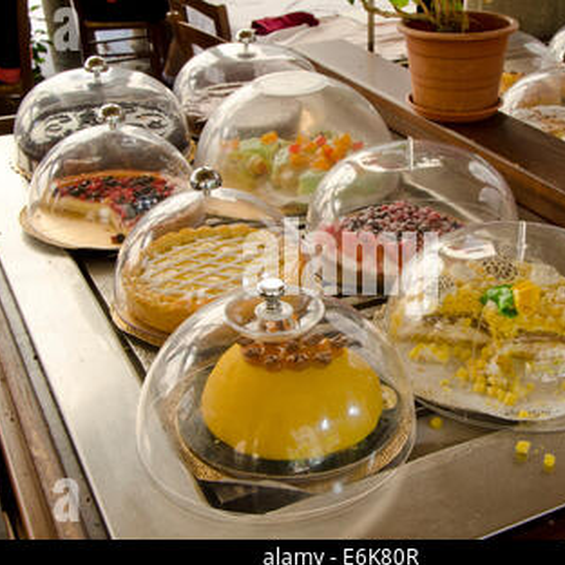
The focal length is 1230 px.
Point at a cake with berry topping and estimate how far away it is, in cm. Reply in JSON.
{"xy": [383, 238], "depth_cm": 180.8}
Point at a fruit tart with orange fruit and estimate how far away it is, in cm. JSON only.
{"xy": [285, 163], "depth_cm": 206.6}
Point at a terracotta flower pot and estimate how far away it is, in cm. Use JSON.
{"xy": [457, 67], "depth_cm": 202.3}
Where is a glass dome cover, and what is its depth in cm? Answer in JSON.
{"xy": [272, 408], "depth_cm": 141.7}
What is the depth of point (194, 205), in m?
1.82
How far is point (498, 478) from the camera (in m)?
1.42
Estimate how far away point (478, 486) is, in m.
1.41
